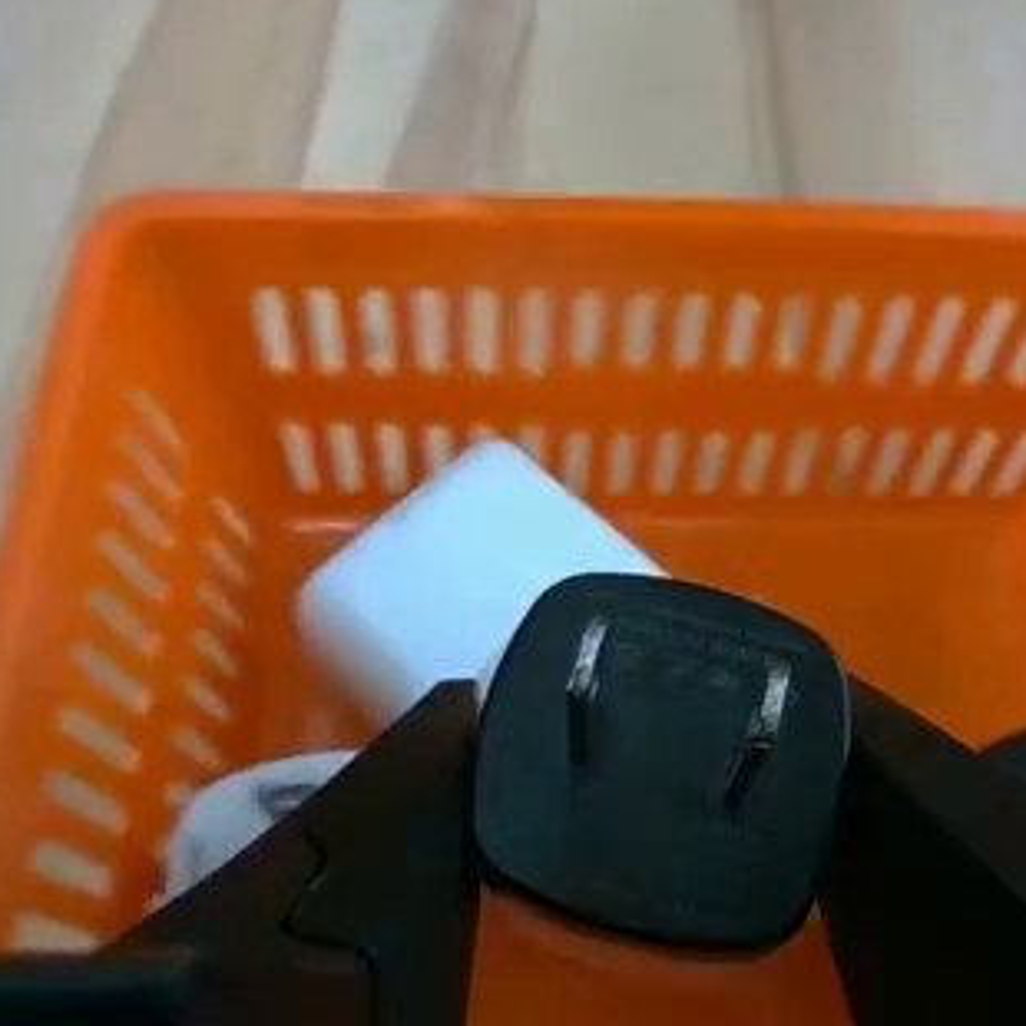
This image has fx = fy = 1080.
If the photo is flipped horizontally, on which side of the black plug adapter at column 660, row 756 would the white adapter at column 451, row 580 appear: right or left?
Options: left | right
right
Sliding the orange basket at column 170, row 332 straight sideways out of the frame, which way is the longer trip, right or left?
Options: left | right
right
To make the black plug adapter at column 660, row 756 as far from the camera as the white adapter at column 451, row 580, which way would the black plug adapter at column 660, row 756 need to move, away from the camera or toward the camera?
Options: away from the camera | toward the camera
away from the camera
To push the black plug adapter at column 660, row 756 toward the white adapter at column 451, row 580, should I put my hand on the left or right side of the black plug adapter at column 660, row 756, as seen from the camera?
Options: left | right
right
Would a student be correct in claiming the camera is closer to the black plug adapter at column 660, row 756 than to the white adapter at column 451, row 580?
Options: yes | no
yes
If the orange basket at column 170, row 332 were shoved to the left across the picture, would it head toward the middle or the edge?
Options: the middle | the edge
the edge
